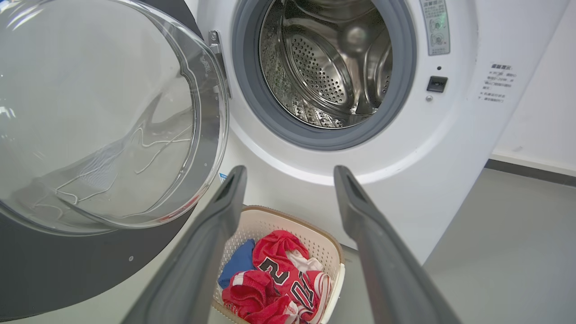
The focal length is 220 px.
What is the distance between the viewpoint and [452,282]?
0.547 metres

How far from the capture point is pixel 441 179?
1.227 ft

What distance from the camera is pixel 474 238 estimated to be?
25.19 inches

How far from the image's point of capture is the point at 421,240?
47.2 cm

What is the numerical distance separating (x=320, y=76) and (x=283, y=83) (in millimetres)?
135

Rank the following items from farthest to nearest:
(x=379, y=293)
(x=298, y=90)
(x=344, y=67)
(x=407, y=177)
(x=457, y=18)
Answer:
(x=298, y=90) > (x=344, y=67) > (x=407, y=177) > (x=457, y=18) > (x=379, y=293)

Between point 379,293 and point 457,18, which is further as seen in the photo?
point 457,18

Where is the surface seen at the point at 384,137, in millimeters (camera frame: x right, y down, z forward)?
(179, -41, 403)

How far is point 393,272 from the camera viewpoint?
6.5cm

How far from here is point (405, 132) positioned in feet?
1.239

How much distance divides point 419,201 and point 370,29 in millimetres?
511

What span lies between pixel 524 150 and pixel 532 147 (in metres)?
0.026

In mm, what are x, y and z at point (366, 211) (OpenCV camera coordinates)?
(31, 20, 86)

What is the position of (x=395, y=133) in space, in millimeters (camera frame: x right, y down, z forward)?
(193, -45, 389)

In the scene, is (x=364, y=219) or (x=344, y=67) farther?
(x=344, y=67)

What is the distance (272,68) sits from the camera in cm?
75.1

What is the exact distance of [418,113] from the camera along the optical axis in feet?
1.152

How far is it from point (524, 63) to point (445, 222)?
0.964 feet

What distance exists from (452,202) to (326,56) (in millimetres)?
571

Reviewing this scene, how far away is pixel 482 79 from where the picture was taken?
0.894 ft

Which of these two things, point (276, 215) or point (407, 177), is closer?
point (407, 177)

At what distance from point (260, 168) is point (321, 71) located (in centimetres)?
42.3

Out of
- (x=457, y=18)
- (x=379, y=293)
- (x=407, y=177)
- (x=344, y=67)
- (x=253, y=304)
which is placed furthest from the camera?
(x=344, y=67)
